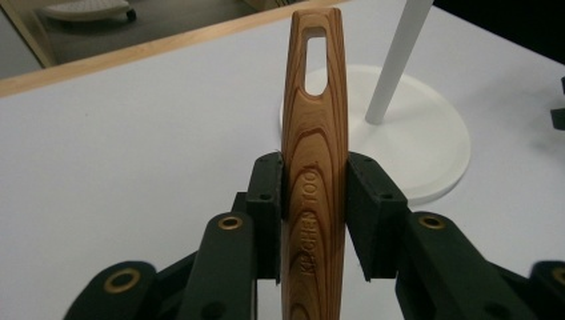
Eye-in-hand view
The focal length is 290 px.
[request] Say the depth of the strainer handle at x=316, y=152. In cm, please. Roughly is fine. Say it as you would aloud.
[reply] Nine centimetres
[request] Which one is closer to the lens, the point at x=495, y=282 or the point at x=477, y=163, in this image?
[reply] The point at x=495, y=282
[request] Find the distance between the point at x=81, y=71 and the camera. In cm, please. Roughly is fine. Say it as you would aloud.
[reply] Forty-one centimetres
